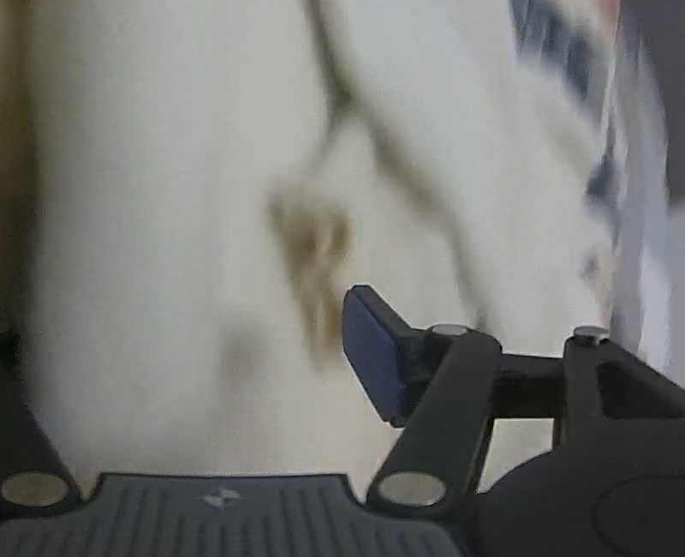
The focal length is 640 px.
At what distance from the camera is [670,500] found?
63mm

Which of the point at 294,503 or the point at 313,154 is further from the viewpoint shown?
the point at 313,154

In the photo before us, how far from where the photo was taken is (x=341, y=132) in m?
0.237

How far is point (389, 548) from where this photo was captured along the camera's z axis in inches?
2.32

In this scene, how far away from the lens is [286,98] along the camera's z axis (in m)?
0.212

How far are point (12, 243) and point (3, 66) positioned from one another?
44 millimetres

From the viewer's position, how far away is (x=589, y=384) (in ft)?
0.299

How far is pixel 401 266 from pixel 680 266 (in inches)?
51.31

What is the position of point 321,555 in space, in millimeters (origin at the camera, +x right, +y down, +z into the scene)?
(-1, 27, 57)

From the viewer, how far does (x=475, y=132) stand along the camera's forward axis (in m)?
0.307

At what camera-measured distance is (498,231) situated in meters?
0.330

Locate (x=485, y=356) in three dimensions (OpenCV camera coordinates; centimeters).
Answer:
(2.3, 1.3, 10.2)

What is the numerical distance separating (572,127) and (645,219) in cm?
53.4

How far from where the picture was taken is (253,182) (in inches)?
7.80

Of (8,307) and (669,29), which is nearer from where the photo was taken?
(8,307)

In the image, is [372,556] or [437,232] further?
[437,232]

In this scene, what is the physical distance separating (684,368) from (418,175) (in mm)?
1217

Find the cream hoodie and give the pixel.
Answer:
(175, 92)
